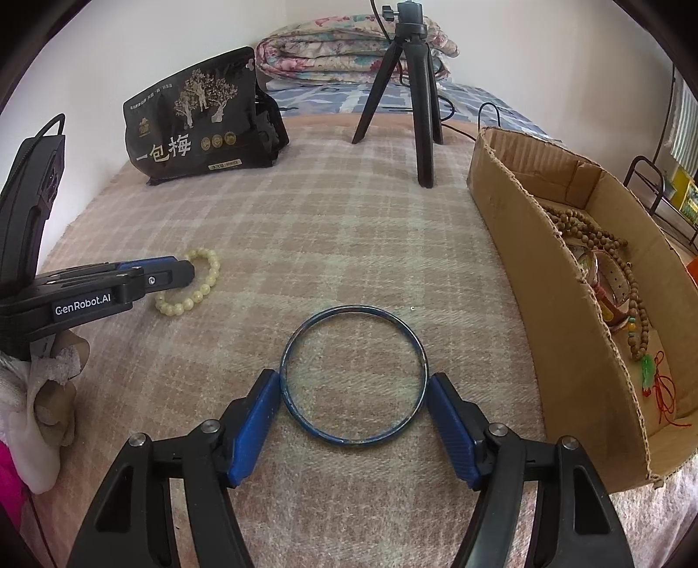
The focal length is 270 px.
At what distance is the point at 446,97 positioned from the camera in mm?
615

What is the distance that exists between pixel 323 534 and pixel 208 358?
10.5 cm

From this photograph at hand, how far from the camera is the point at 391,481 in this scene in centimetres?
9.3

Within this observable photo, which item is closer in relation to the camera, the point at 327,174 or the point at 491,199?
the point at 491,199

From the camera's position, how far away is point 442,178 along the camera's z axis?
9.33 inches

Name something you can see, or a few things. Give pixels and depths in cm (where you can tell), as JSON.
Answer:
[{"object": "thin blue bangle", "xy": [352, 375]}, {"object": "black tripod", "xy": [415, 96], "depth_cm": 19.5}, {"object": "cardboard box", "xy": [545, 271], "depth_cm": 10.0}]

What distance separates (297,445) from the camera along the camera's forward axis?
104 mm

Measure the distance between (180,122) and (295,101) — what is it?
454 millimetres

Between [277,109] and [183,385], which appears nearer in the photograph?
[183,385]

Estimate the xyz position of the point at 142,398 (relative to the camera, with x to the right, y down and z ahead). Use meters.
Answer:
(-0.122, 0.055, 0.114)

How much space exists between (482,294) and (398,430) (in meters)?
0.093

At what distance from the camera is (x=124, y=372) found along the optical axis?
4.86 inches

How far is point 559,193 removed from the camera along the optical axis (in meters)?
0.201

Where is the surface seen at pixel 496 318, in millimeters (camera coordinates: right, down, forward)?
(82, 8, 136)

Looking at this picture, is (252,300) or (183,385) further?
(252,300)

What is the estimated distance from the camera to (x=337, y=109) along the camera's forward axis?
465 mm

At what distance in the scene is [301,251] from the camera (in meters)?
0.174

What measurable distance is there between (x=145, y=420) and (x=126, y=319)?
86 mm
